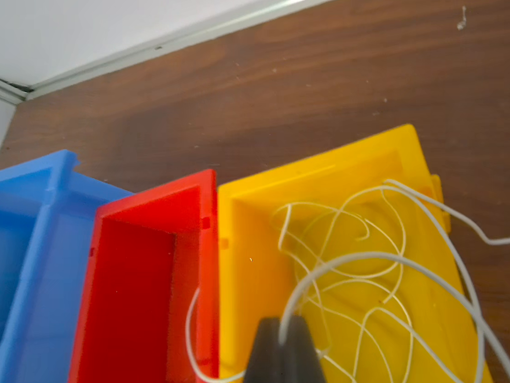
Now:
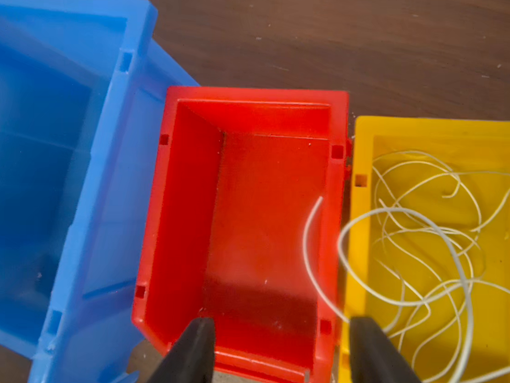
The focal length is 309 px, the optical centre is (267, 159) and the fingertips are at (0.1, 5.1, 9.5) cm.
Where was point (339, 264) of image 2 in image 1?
[216, 335]
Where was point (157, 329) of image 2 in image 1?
out of view
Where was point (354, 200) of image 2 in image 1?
[221, 263]
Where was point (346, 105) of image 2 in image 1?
[211, 180]
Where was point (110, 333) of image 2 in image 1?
out of view
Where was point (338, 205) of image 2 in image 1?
[209, 272]
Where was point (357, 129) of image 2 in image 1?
[219, 197]
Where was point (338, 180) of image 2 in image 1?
[208, 248]
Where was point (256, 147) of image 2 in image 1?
[193, 239]
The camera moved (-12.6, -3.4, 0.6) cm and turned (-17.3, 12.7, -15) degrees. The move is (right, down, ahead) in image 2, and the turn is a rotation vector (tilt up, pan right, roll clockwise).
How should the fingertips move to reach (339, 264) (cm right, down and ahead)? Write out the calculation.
Same point in image 1: (216, 335)
Lens distortion: small
Corrected for the turn = (216, 335) rotated by (17.3, -12.7, 15) degrees = (120, 209)
Parallax in x = 120 − 339 = -219 px
Pixels from centre = 120 − 267 = -147 px
Depth = (focal length × move right − pixels from centre × move ahead) ÷ parallax = (309 × (-12.6) − (-147) × 0.6) ÷ (-219) = (-3893.4 − (-88.2)) ÷ (-219) = -3805.2 ÷ (-219) = 17.4 cm
Right of the camera ≈ 4.0 cm
Down from the camera ≈ 5.5 cm
From the fingertips = (right, down, depth) − fingertips = (4.0, 5.5, 17.4) − (0.1, 5.1, 9.5) = (3.9, 0.4, 7.9) cm
Would the fingertips close on that exact spot? no
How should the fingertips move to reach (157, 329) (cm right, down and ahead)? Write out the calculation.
Same point in image 1: out of view, so can't triangulate
Depth by eye ≈ 20.2 cm
Right of the camera ≈ -7.3 cm
Down from the camera ≈ 10.4 cm
From the fingertips = (right, down, depth) − fingertips = (-7.3, 10.4, 20.2) − (0.1, 5.1, 9.5) = (-7.4, 5.3, 10.7) cm
Would the fingertips close on that exact spot? no
